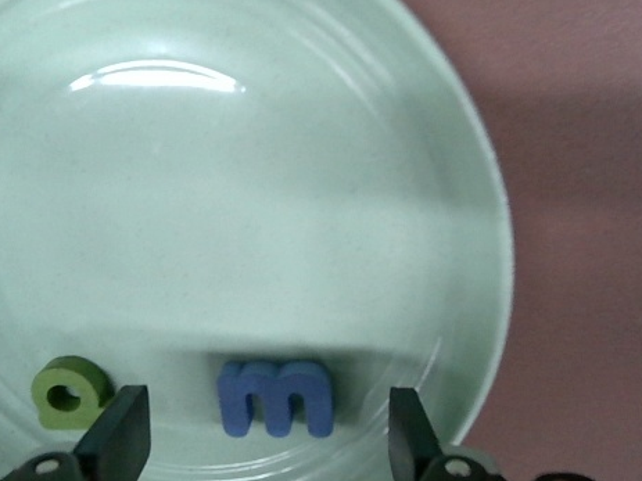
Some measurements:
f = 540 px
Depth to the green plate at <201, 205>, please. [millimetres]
roughly 162 mm

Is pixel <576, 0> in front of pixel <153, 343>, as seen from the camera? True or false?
true

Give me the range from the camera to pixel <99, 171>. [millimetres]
roughly 161 mm

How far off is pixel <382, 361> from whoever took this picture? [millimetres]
roughly 171 mm

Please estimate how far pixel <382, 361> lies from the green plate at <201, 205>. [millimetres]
roughly 74 mm

